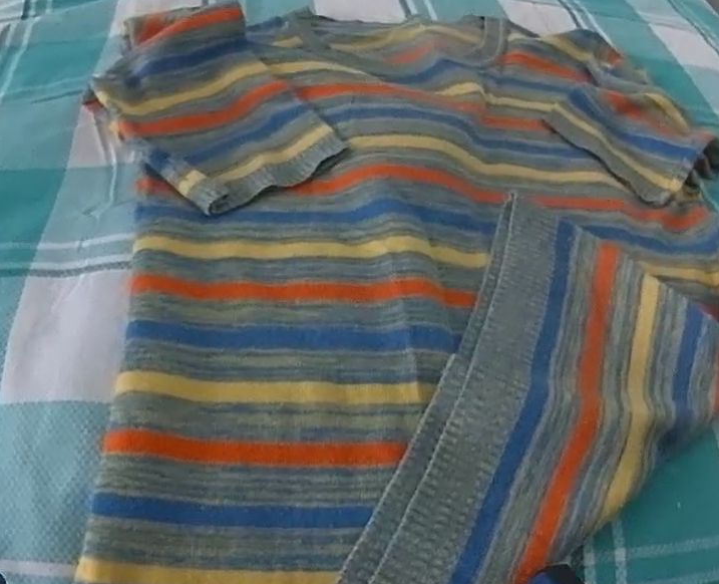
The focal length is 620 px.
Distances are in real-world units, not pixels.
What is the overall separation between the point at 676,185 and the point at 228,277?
307mm

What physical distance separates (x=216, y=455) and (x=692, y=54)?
0.594 m

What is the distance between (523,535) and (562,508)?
20 millimetres

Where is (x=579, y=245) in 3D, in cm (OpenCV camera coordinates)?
(12.3, -2.9, 33.2)

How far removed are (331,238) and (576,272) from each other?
13.2cm

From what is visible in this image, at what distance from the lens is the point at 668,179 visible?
1.282 ft

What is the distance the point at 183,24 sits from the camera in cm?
37.5

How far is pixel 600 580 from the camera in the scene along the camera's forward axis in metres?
0.230

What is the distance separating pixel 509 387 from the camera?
0.254m

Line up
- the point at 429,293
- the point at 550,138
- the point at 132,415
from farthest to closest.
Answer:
the point at 550,138 → the point at 429,293 → the point at 132,415

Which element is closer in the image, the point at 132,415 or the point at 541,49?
the point at 132,415

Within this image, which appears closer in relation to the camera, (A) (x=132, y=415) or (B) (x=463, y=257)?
(A) (x=132, y=415)

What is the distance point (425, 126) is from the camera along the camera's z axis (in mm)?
364

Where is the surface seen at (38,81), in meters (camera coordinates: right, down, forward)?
(-0.232, -0.168, 0.403)

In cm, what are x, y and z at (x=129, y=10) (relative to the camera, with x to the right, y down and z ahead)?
(-18.8, -25.4, 47.5)

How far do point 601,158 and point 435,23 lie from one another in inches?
7.08

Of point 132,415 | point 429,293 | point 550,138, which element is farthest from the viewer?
point 550,138

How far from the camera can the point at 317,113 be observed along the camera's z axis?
373mm

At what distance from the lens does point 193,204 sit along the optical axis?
0.327 m

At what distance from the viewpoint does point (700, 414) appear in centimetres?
26.8

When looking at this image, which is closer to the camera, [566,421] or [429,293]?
[566,421]

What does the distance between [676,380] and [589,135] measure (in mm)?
200

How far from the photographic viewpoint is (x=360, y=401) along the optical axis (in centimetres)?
25.6
